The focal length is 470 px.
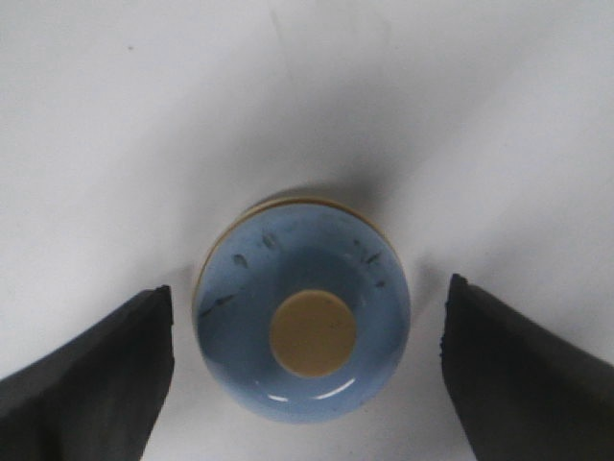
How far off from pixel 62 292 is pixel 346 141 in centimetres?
9.8

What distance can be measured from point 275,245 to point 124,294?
0.185 ft

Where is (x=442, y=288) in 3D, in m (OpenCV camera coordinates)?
(0.043, 0.025, 0.150)

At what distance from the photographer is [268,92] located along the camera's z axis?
147mm

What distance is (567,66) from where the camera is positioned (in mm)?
155

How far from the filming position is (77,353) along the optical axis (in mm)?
79

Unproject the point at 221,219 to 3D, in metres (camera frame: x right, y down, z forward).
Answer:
(-0.027, 0.003, 0.146)

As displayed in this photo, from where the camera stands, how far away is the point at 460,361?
10.6 centimetres

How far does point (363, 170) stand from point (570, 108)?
71 millimetres

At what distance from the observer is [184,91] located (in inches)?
5.74

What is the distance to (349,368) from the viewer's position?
11.2cm

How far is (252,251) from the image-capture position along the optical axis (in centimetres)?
11.9

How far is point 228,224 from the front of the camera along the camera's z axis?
0.146 metres

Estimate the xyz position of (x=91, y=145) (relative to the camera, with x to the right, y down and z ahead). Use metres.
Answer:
(-0.065, -0.019, 0.144)

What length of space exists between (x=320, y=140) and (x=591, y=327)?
0.106 meters

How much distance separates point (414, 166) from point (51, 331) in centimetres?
12.2

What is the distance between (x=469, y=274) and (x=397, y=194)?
0.112 ft

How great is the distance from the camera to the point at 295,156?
148mm
